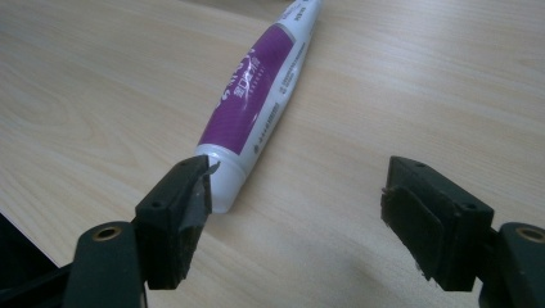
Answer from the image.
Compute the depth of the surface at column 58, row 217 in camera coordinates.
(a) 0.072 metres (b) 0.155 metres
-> b
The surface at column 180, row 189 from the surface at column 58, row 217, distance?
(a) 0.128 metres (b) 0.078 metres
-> a
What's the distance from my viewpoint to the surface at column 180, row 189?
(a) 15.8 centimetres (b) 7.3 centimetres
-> b
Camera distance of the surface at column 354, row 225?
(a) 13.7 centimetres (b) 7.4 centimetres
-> a
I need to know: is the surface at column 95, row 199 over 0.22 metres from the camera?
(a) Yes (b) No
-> b
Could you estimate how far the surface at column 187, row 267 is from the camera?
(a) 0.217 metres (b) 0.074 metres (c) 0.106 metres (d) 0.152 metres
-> b
